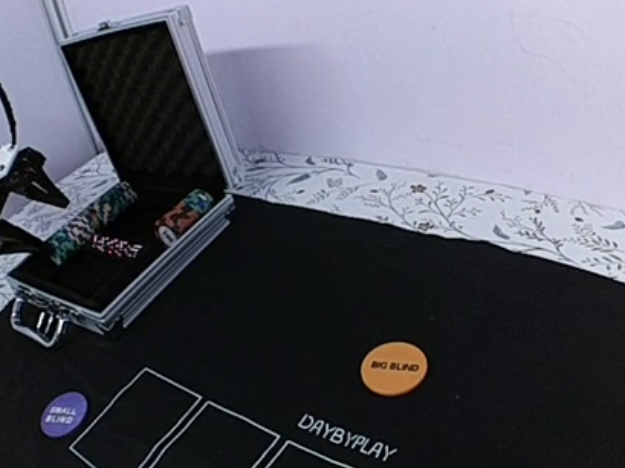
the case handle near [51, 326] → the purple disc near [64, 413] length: 5 inches
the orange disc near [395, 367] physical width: 2 inches
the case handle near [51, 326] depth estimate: 18 inches
